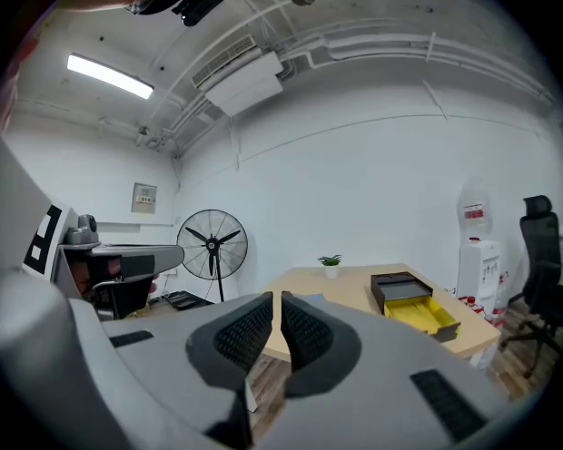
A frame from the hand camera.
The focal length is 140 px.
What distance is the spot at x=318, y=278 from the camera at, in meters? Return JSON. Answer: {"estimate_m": 0.901}
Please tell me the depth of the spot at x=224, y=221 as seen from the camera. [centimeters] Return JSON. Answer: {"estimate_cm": 139.5}
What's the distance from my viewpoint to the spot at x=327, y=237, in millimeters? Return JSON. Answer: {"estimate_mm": 1198}
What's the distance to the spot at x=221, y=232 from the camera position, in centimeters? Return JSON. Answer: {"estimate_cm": 138.7}
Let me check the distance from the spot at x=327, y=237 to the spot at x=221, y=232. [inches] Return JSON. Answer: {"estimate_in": 42.3}
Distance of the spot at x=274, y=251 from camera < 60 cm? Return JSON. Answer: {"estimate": false}
